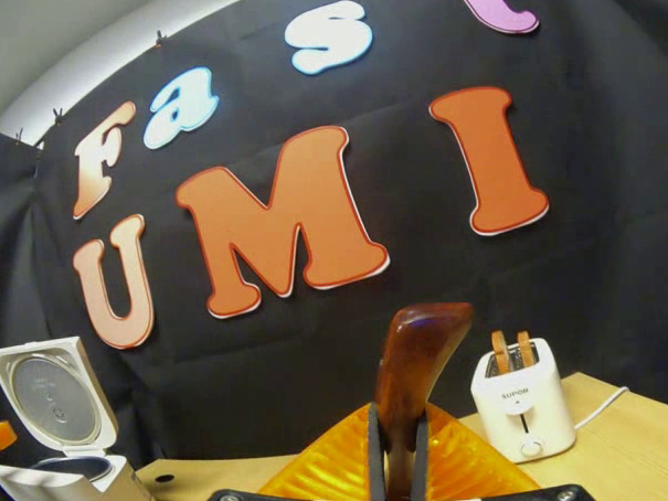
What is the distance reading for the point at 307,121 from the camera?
2.581 feet

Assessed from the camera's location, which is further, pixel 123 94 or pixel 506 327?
pixel 123 94

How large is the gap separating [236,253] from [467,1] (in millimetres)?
993

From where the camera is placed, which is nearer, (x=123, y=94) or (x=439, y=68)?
(x=439, y=68)

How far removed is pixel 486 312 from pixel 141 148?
1.030 metres

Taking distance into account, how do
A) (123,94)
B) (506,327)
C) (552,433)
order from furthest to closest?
(123,94), (506,327), (552,433)

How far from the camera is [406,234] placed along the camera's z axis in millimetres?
731

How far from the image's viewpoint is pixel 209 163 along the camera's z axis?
83.2 cm

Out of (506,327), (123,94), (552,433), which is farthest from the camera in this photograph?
(123,94)

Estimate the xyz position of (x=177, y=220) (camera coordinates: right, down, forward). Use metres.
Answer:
(-0.404, -0.086, 0.843)

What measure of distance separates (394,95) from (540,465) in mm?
894

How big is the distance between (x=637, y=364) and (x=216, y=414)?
3.560 feet

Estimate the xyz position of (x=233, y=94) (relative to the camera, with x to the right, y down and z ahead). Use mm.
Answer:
(-281, -461, 832)

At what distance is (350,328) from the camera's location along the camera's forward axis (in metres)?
0.748

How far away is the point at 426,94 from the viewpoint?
73.0 centimetres

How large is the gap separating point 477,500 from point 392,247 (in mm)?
687

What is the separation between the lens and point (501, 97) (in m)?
0.688

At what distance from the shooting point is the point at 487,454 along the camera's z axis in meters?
0.088

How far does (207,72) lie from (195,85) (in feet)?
0.176

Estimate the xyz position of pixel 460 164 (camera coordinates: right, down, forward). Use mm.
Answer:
(269, -212, 709)

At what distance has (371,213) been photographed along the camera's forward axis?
29.40 inches

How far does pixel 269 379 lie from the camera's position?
78.3 cm
